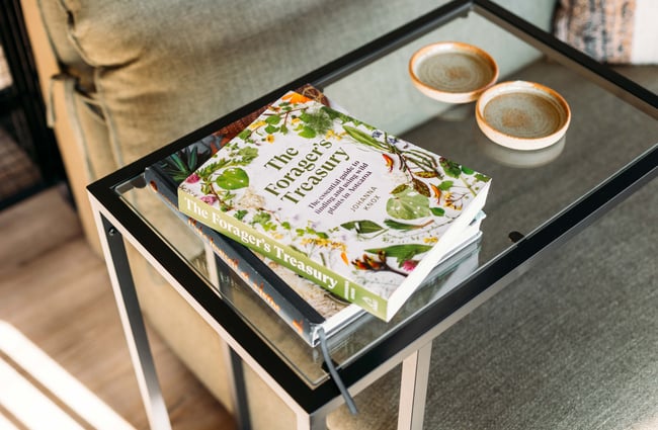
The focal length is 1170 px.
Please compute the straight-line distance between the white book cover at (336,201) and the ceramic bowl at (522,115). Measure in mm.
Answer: roughly 270mm
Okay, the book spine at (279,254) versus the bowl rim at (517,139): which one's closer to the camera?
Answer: the book spine
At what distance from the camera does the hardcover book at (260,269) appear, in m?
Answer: roughly 0.968m
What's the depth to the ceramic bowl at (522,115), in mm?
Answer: roughly 1156mm
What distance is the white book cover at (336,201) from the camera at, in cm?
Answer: roughly 98.0cm
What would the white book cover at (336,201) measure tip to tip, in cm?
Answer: roughly 22.6cm
